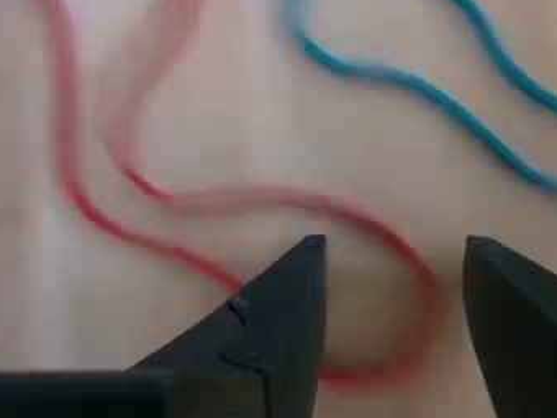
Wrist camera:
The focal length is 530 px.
Q: Tell me how far into the scene the spot at (472, 179) sits, measured from the camera. Use millimeters. Spell it out.
A: one hundred one millimetres
Q: Give me the range from the camera to the spot at (154, 84). Use millimeters. Spell it out.
A: one hundred twelve millimetres
Q: What depth does the camera see the spot at (477, 227) at? Use millimeters. Spell it out.
A: one hundred millimetres
Q: what depth is the spot at (459, 323) at
Use millimeters. Spell it out.
A: ninety-nine millimetres
Q: Checking: how far is the spot at (393, 269) from the spot at (434, 331)? Use millimeters. Spell it out.
A: fourteen millimetres
Q: Estimate the distance from the camera to the spot at (397, 164). Use millimeters. Spell it out.
A: one hundred three millimetres
Q: i need the depth for the spot at (393, 269)
Use millimeters. Spell it out.
A: one hundred two millimetres
Q: What is the direct line distance between the spot at (459, 323) and the spot at (397, 164)? Use millimeters. Spell it out.
A: thirty-three millimetres
